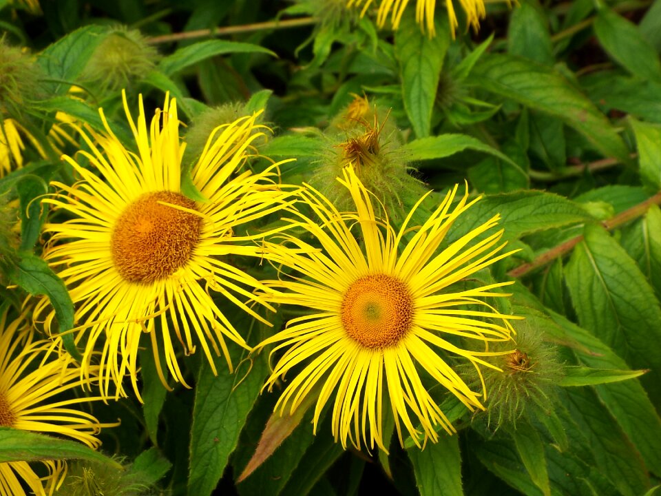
Query: What's the yellow flower disc at <155, 236>'s width, in inches? Return JSON.
Result: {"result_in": 1.0}
Query: The yellow flower at <158, 243> — how wide is it in reality, in inches? Return JSON.
Result: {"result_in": 2.9}
Query: will need to grip the green flower bud at <367, 161>, how wide is it
Answer in inches. Return JSON.
Result: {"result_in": 1.1}
Query: What's the camera's distance to the yellow flower disc at <155, 236>, in inches? Return JSON.
Result: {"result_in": 10.0}
Query: Which sits further from the lens, the green leaf at <548, 98> or the pointed leaf at <595, 376>? Return JSON.
Result: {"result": "green leaf"}
Query: What is the distance between the green flower bud at <367, 161> and the pointed leaf at <595, 376>, measured point to point, in inches? Return JSON.
Result: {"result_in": 2.8}
